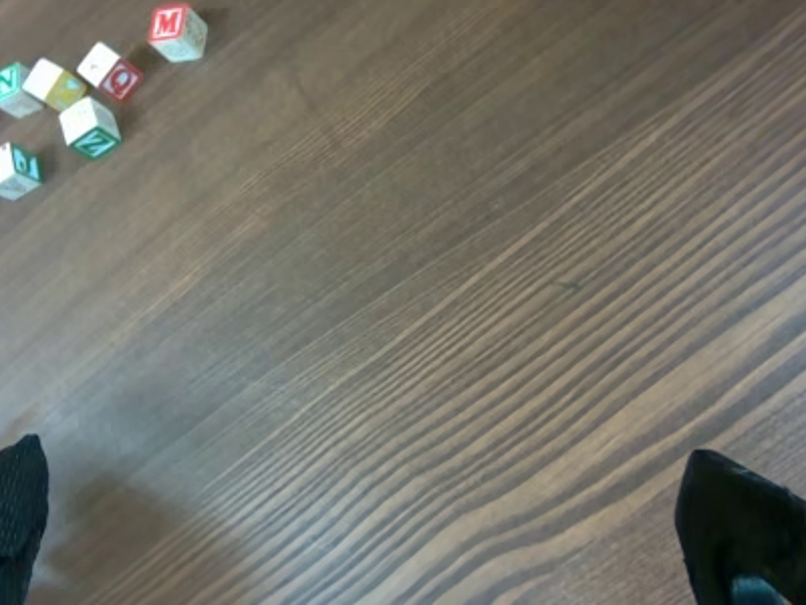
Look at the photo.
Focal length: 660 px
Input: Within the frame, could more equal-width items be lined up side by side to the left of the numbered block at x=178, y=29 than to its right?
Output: no
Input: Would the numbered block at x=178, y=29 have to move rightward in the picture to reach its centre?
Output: yes
